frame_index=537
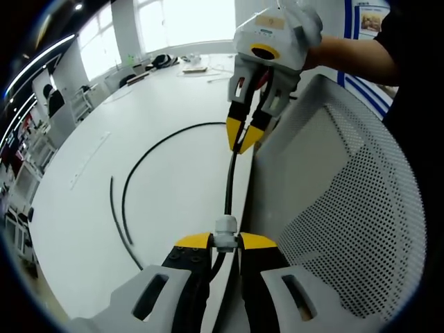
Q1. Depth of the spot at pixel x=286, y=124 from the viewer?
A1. Approx. 24.2 cm.

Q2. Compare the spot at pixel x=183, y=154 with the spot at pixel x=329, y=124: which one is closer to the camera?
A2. The spot at pixel x=329, y=124.

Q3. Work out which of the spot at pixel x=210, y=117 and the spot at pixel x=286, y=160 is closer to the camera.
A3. The spot at pixel x=286, y=160.

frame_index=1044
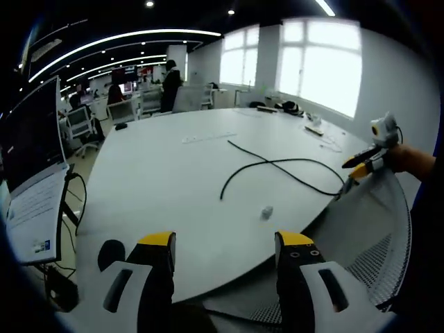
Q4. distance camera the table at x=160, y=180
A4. Approx. 42.7 cm.

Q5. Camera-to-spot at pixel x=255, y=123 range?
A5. Approx. 99.8 cm.

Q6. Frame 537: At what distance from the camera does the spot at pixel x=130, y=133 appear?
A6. Approx. 44.2 cm.

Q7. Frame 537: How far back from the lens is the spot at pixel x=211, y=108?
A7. Approx. 49.2 cm.

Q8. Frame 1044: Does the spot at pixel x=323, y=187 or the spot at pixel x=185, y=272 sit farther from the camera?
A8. The spot at pixel x=323, y=187.

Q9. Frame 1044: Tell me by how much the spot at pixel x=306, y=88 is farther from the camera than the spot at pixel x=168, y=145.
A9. Approx. 133.4 cm.

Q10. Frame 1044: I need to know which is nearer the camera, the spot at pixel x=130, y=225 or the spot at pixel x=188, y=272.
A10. The spot at pixel x=188, y=272.

